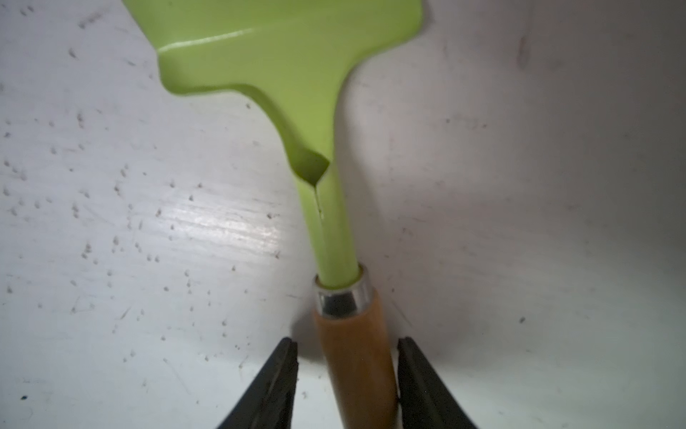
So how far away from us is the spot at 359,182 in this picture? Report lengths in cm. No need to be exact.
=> 8 centimeters.
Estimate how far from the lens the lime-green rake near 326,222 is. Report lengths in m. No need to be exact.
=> 0.07 meters.
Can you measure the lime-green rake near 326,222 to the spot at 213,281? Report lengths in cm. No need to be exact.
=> 6 centimeters.
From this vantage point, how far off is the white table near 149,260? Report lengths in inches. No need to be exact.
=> 3 inches.
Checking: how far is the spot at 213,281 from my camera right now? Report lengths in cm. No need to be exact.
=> 9 centimeters.
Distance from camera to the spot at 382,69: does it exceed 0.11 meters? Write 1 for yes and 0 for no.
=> 0
